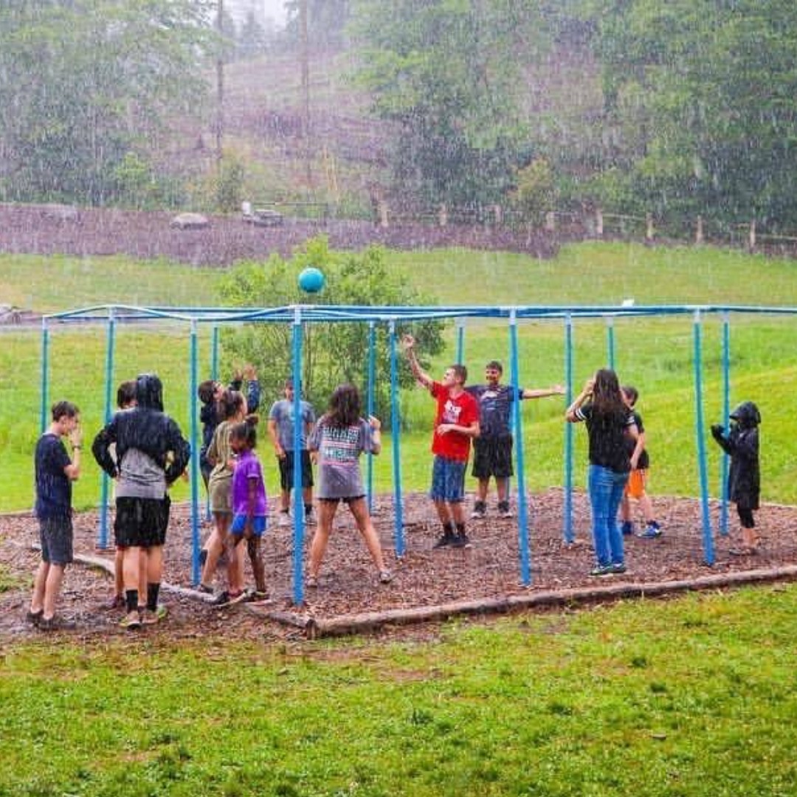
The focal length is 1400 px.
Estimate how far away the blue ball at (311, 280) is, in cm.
1157.8
